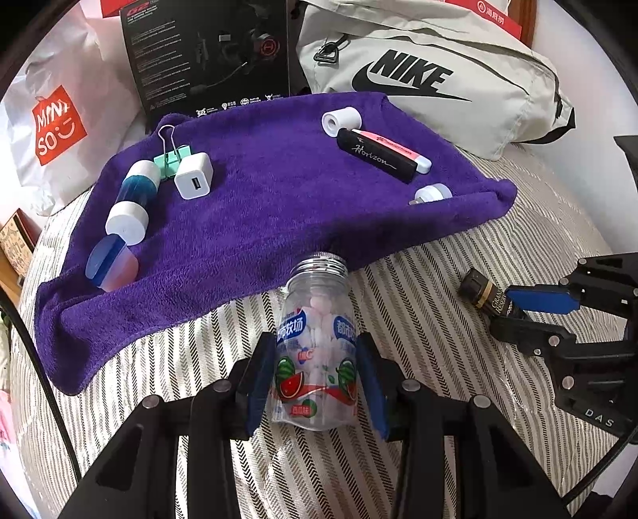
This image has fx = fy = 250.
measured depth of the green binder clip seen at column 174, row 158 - 18.8cm.
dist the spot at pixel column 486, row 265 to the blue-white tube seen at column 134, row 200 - 27.2cm.
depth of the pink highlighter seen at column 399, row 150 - 19.7cm.
